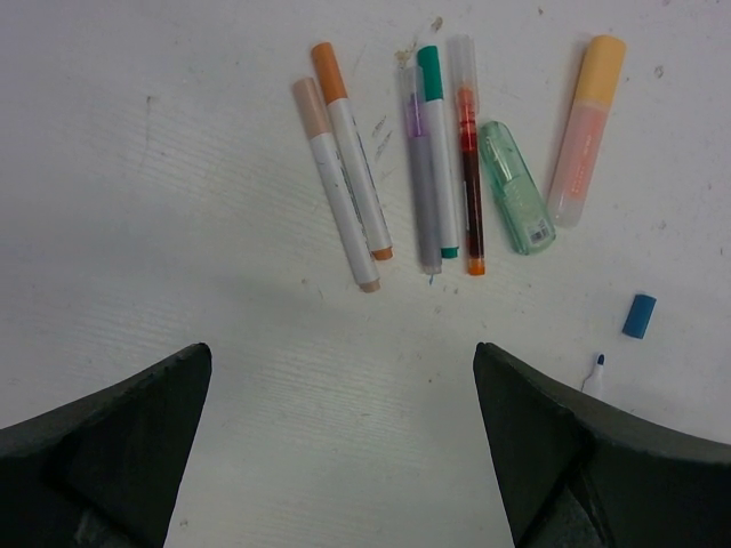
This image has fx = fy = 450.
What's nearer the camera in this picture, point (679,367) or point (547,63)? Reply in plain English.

point (547,63)

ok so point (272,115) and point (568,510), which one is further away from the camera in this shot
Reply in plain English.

Point (272,115) is more distant.

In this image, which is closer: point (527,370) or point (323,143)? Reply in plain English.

Point (527,370), by the look of it.

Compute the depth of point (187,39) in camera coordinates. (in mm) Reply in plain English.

The depth is 229 millimeters.

